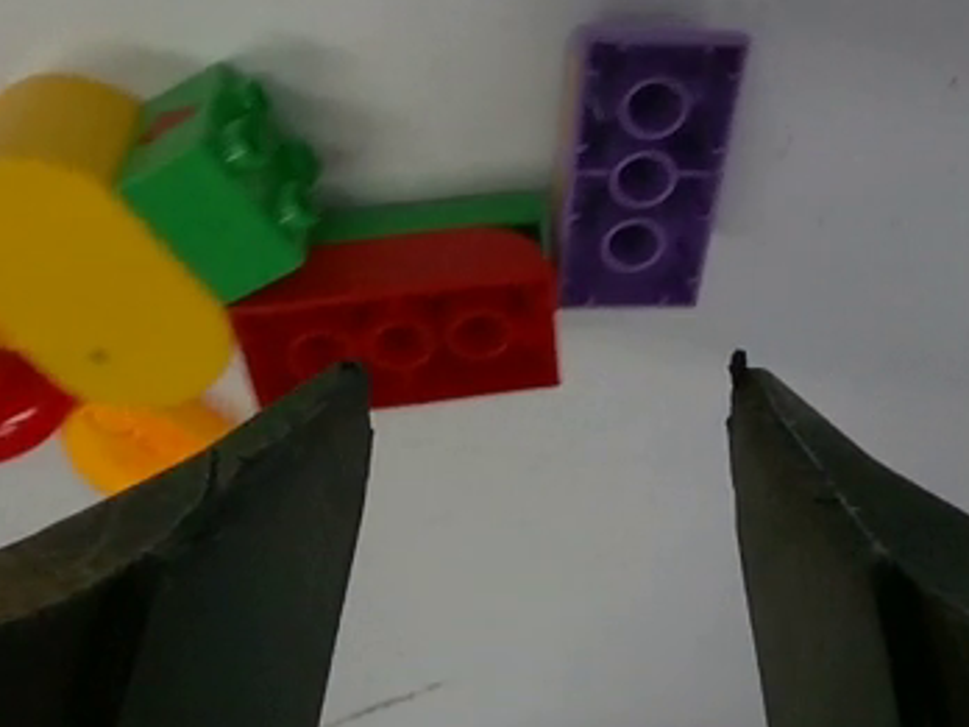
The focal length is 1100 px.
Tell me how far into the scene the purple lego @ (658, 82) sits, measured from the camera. 20.6 cm
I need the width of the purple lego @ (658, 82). 3.0 cm
